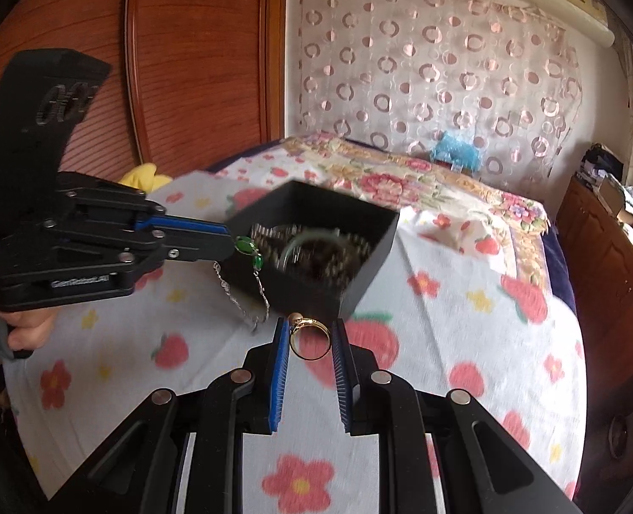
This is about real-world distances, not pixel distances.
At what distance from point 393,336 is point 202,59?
114.8 cm

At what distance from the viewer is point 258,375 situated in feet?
0.27

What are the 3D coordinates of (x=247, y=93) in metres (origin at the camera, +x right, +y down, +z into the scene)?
(-0.330, -0.799, 1.060)

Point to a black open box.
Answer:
(375, 232)

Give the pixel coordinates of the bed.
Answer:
(460, 316)

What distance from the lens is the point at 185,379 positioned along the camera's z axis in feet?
0.54

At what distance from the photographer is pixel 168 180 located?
2.125ft

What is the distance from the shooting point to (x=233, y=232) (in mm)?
234

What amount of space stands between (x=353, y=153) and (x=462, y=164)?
0.91 m

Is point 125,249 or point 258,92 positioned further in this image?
point 258,92

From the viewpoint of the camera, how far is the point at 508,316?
212mm

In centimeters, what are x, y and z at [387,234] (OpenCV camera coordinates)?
(6.1, -2.0, 21.6)

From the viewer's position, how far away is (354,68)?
1.63m

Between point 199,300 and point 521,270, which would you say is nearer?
point 199,300

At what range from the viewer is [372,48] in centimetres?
145.7

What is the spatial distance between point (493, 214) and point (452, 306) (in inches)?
38.70

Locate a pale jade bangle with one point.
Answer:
(308, 242)

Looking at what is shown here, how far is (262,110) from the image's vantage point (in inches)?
47.33

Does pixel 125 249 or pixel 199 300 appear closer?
pixel 125 249

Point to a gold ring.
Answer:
(310, 337)

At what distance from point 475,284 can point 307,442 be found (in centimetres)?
22.8
